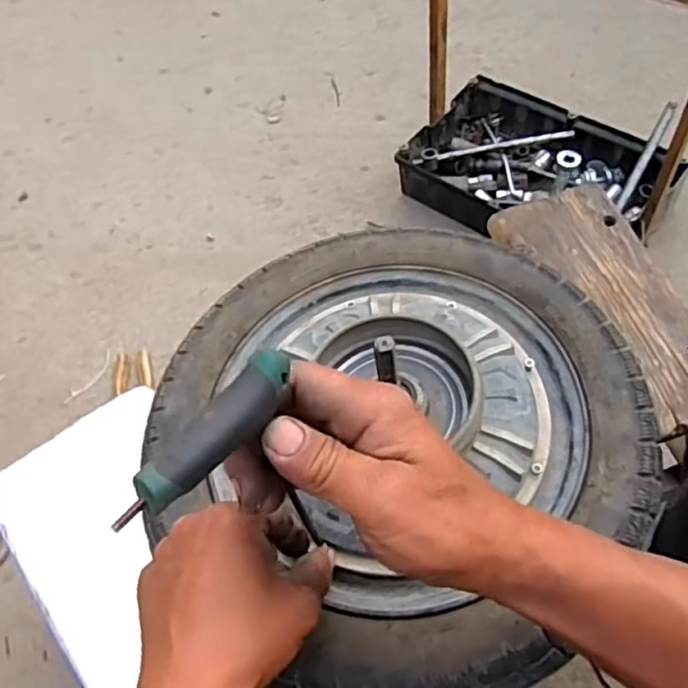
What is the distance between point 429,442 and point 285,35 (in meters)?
1.10

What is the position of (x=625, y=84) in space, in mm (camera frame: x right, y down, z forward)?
(465, -428, 1035)

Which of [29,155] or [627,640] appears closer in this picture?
[627,640]

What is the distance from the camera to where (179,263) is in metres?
0.96

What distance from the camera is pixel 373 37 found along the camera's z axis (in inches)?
46.50

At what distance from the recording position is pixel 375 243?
547mm

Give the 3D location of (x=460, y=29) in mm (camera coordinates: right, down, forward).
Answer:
(214, -576, 1165)

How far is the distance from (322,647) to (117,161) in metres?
0.92

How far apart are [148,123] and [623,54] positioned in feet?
2.68

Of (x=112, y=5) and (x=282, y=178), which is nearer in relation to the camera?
(x=282, y=178)

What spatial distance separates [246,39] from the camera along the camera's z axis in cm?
119.2

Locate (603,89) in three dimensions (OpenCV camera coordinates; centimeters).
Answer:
(42.8, -41.9, 103.5)

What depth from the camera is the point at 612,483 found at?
414 millimetres

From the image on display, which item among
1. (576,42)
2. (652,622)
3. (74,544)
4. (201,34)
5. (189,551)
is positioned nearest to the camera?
(652,622)

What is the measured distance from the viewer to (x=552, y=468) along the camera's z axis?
1.464ft

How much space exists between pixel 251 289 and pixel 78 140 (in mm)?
748

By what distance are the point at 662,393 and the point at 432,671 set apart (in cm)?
28.9

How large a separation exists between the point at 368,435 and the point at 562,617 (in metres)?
0.12

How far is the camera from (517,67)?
3.546 feet

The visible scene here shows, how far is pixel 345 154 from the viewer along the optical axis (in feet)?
3.42

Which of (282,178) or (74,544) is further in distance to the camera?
(282,178)

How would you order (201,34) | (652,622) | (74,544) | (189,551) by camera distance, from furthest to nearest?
(201,34) → (74,544) → (189,551) → (652,622)

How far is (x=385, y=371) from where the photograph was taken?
1.341 feet
